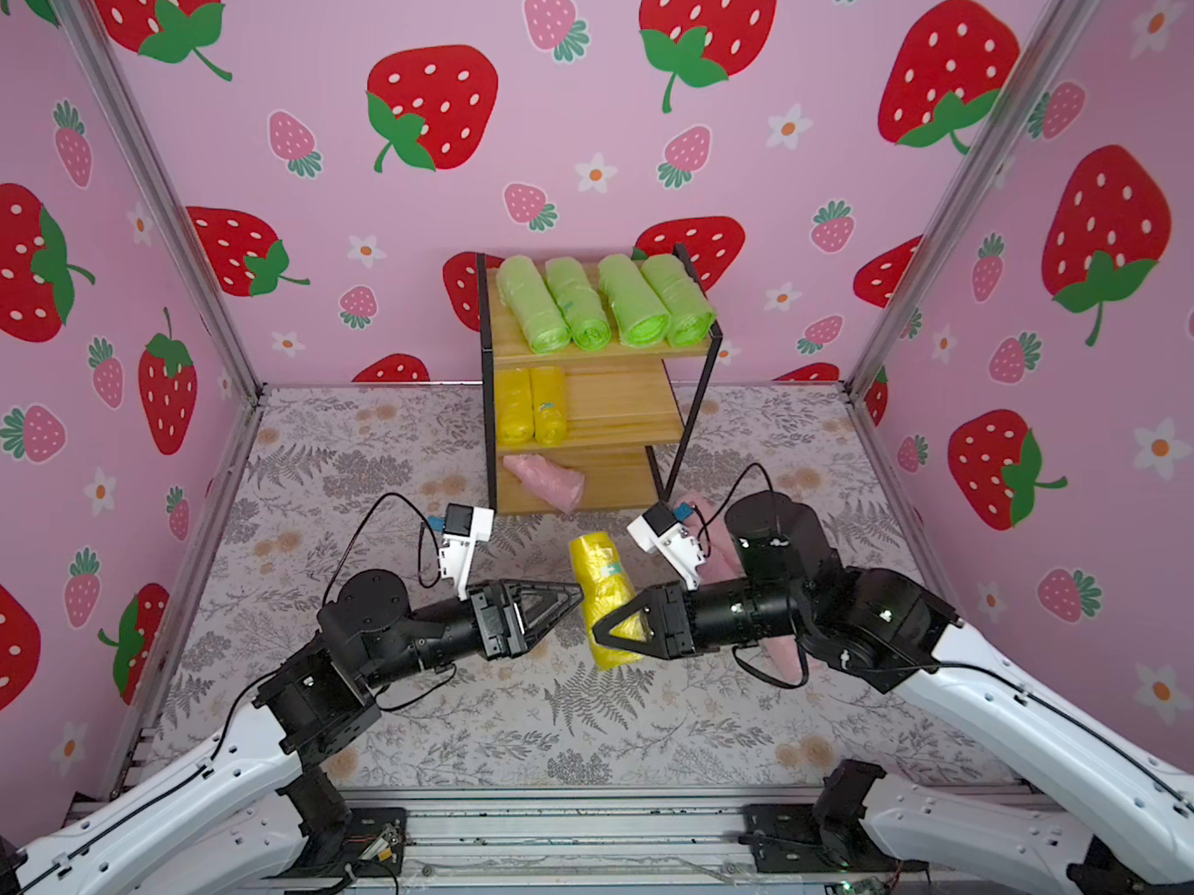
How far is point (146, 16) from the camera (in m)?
0.792
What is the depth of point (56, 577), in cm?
76.8
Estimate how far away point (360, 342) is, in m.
1.174
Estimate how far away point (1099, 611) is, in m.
0.745
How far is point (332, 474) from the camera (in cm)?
111.0
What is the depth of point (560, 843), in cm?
76.6
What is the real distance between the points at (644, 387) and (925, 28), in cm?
57.6
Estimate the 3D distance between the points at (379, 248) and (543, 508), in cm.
50.7
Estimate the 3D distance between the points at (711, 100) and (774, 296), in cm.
37.3
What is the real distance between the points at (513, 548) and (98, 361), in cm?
62.9
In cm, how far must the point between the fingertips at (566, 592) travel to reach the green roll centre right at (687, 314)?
37.3
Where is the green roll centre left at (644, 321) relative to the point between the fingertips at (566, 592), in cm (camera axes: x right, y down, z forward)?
10.6, -29.9, 15.0
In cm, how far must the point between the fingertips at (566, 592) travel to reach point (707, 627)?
13.8
